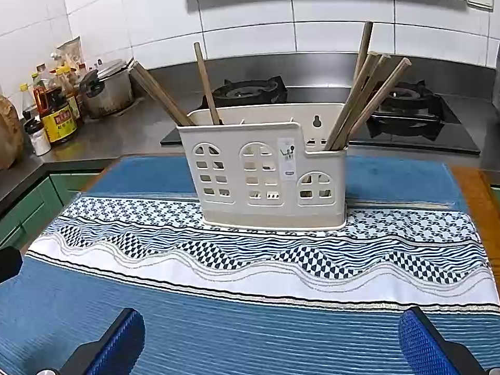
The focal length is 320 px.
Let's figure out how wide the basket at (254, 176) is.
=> 7 inches.
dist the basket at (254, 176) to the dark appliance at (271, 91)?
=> 21 inches.
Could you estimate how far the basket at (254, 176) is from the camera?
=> 14 inches.
